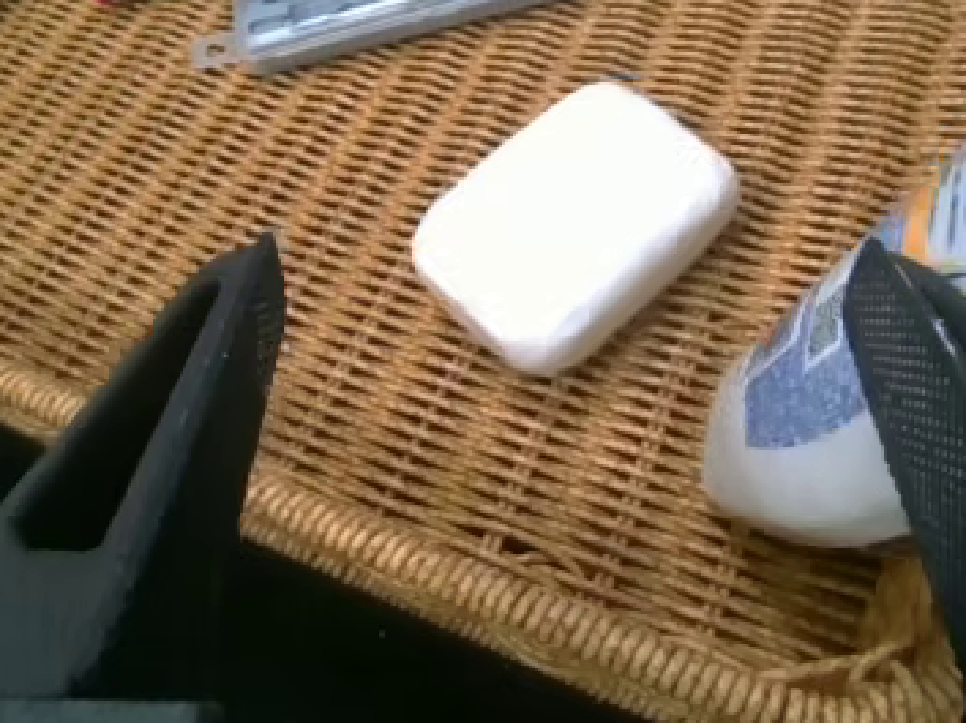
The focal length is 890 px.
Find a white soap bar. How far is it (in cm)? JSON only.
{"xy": [585, 214], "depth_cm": 23.7}
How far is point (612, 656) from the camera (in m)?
0.154
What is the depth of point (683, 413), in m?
0.238
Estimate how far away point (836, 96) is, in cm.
28.0
